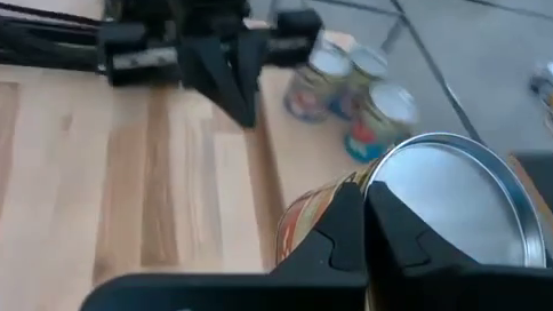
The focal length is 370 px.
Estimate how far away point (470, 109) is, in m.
2.353
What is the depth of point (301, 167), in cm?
48.7
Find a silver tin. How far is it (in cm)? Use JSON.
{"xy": [442, 173], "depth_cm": 13.3}
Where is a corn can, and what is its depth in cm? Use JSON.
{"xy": [318, 79], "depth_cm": 48.1}
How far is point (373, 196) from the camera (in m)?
0.094
